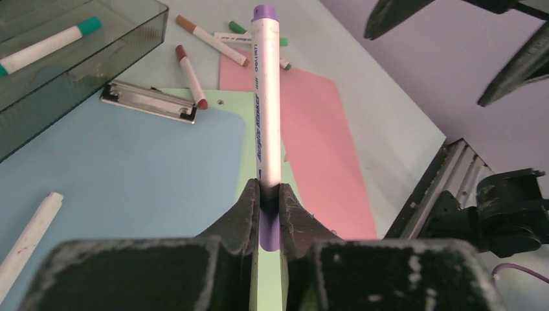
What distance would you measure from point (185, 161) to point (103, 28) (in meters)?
0.205

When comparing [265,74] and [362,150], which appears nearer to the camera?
[265,74]

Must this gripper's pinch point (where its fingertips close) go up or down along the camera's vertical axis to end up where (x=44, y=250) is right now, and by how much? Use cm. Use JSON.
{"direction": "down", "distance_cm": 5.5}

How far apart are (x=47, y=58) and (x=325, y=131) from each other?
1.154 feet

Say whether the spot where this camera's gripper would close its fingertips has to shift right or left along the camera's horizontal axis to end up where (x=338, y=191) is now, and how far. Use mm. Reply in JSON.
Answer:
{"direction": "right", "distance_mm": 86}

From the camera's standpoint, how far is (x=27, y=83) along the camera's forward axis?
0.886 ft

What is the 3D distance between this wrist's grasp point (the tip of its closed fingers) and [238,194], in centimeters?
16.2

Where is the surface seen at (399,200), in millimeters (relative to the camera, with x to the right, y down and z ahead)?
(195, 70, 438)

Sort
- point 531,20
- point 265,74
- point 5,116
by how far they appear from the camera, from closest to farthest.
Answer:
point 265,74 → point 5,116 → point 531,20

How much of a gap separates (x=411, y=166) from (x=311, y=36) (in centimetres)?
31.9

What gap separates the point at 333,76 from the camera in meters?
0.524

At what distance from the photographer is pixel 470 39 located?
548 mm

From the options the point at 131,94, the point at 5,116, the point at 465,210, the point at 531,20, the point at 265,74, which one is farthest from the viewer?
the point at 531,20

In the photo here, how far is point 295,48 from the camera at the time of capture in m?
0.515

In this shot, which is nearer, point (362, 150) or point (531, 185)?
point (531, 185)

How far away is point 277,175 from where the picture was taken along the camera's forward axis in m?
0.139

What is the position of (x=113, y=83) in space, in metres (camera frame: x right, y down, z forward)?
(-0.176, -0.079, 0.299)

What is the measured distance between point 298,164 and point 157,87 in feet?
0.653

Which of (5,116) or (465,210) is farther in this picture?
(465,210)

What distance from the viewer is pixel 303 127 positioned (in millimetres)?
409

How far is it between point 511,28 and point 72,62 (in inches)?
27.42

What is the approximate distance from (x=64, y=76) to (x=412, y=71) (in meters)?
0.653

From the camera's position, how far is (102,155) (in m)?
0.266

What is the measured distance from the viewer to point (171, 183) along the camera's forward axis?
280 mm

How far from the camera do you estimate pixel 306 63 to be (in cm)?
50.6

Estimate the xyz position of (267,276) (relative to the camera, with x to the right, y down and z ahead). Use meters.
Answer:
(-0.002, 0.033, 0.077)

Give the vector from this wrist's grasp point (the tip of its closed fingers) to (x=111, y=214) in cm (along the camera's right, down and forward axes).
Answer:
(-14.5, 3.3, 9.6)
